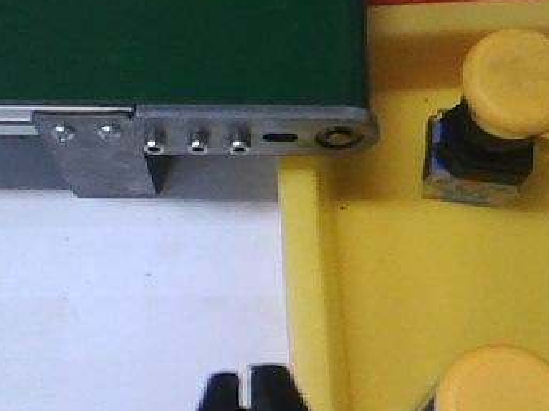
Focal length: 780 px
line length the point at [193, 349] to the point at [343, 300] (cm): 6
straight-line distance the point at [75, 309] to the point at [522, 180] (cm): 18
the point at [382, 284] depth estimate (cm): 31
